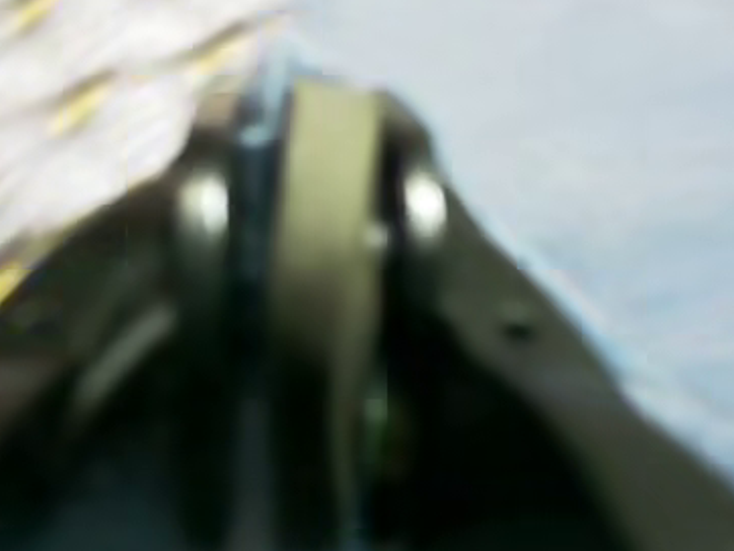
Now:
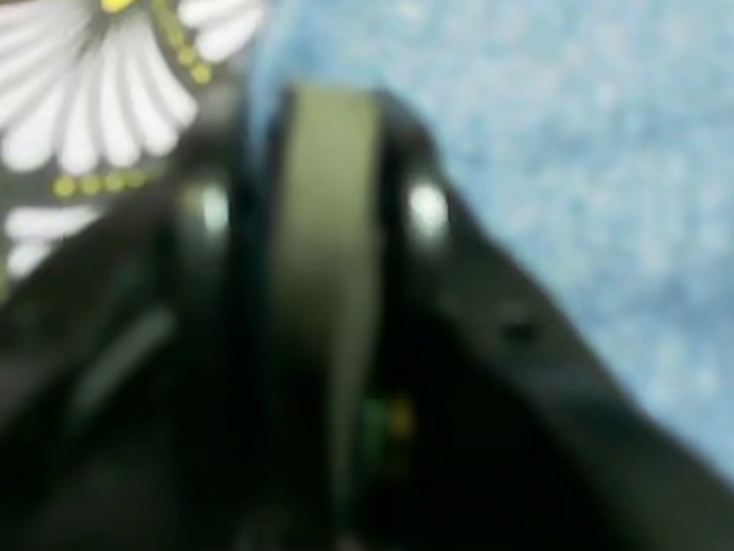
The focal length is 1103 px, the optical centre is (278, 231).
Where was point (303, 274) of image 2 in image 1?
moved
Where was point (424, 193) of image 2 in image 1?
on the gripper
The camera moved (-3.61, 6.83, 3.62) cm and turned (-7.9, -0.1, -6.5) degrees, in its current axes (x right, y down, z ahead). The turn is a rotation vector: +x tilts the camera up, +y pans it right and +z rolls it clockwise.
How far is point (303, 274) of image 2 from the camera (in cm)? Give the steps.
Same point in image 1: it moved, so can't triangulate
Estimated depth ≈ 9.9 cm
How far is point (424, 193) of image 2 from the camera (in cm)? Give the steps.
Same point in image 1: it moves with the camera, so can't triangulate
Estimated depth ≈ 10.0 cm
